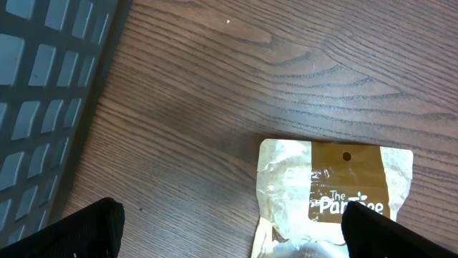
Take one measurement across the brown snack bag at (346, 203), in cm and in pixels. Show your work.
True size ≈ 12.5 cm
Edge pixels: (258, 198), (400, 207)
Apparent size = √((400 − 258)² + (207 − 198)²) = 142 px
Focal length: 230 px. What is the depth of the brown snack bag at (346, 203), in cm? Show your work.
Depth = focal length × true size / apparent size = 230 × 12.5 / 142 = 20.2 cm
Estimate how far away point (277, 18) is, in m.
0.219
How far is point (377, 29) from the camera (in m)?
0.212
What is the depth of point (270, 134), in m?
0.231
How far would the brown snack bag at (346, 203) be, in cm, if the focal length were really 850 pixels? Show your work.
Depth = focal length × true size / apparent size = 850 × 12.5 / 142 = 74.8 cm
